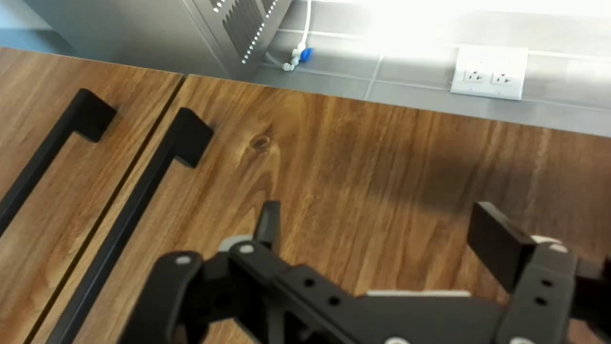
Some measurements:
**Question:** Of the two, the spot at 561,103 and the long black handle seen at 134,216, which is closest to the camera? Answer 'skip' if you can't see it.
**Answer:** long black handle seen at 134,216

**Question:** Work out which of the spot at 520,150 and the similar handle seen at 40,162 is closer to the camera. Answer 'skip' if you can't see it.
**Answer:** spot at 520,150

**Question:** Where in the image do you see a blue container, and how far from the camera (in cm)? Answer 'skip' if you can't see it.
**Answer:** skip

